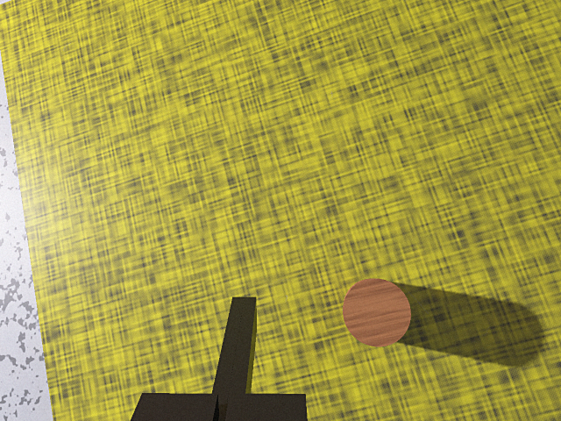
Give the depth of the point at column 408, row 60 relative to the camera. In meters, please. 0.174 m.
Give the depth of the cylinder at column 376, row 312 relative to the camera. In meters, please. 0.136 m.
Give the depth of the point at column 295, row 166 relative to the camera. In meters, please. 0.174 m.
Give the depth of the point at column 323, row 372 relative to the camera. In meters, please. 0.158 m.
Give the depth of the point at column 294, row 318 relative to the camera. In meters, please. 0.163 m.
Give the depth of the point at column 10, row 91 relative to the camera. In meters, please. 0.205 m.
